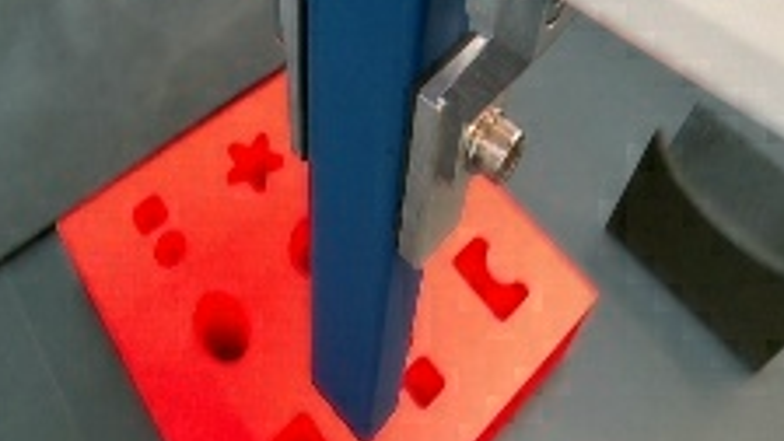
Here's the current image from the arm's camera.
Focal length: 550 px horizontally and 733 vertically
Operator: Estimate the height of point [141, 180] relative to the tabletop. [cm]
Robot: 5.1 centimetres
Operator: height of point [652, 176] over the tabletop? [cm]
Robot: 5.1 centimetres
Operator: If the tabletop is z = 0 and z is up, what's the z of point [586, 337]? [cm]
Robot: 0.0 centimetres
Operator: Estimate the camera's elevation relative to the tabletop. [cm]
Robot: 31.0 centimetres
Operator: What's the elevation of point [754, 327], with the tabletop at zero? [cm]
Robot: 2.4 centimetres
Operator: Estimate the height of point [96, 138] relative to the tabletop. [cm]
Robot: 2.6 centimetres
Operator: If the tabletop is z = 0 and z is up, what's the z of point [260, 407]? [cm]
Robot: 5.0 centimetres
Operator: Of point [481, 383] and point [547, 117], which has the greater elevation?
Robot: point [481, 383]
